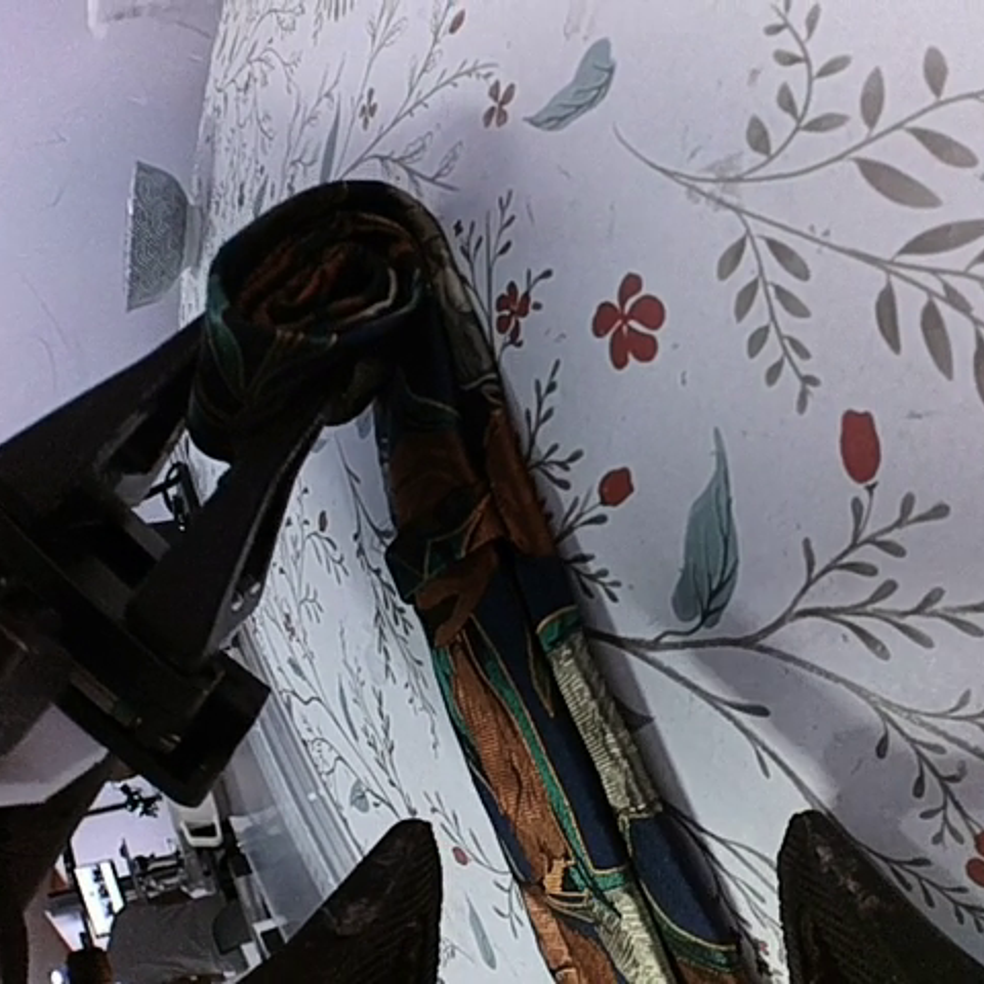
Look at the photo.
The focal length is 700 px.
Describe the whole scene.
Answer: A black robotic gripper on the left holds the rolled end of a long patterned cloth in navy, rust, green and cream. The cloth lies across a white surface printed with leaves, branches and red flowers, and two dark gripper fingers reach in from the bottom edge. A grey patterned bowl sits towards the upper left, and a cluttered room with a lit screen shows at the lower left.
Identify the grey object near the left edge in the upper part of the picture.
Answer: It looks like a bowl with a fine grey pattern on its outside.
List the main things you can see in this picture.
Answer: Patterned fabric, floral-printed surface, black grippers, patterned bowl, background equipment
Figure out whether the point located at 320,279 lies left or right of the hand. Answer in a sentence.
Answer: Aligning the TCP with the point located at 320,279 requires a shift to the left.
